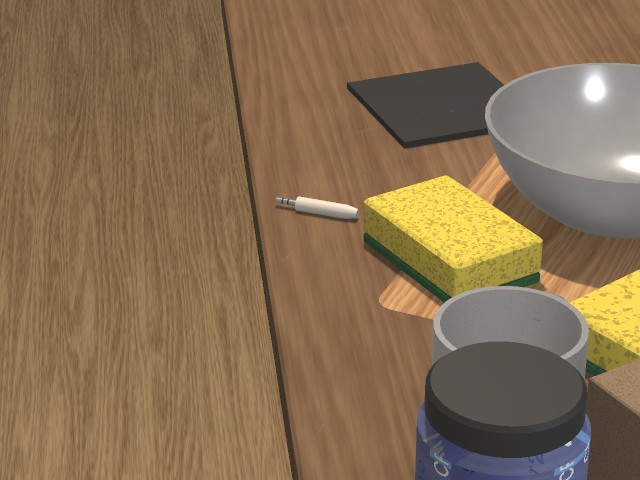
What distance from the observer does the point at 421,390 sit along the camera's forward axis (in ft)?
2.965

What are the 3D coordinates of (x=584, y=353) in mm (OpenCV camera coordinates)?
(117, 50, 775)

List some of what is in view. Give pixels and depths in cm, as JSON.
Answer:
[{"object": "jar", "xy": [503, 416], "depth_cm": 67.8}, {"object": "plug", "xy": [321, 207], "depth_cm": 106.3}]

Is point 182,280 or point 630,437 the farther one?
point 182,280

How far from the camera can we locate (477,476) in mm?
681

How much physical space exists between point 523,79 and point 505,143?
93 mm

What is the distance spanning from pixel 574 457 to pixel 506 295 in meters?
0.139

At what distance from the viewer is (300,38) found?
4.292 ft

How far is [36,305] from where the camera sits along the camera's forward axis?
234.7 centimetres

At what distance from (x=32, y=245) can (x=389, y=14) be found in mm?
1242

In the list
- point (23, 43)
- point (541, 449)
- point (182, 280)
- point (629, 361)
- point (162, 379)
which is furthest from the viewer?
point (23, 43)

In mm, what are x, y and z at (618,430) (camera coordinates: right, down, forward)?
(126, 81, 743)

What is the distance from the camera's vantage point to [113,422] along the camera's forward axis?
2112 mm

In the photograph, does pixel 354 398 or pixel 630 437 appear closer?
pixel 630 437

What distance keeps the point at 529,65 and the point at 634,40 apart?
0.095m

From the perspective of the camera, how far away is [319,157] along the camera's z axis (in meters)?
1.136

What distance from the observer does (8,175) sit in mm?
2677

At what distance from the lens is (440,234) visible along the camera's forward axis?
3.239 ft
